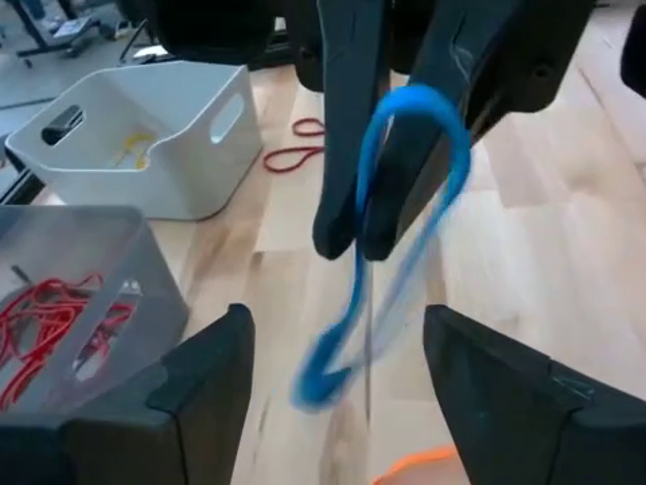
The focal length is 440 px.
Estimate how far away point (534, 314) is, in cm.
23.5
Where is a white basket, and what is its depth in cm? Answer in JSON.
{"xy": [182, 101], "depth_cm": 43.8}
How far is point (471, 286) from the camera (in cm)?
25.7
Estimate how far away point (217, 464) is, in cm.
7.6
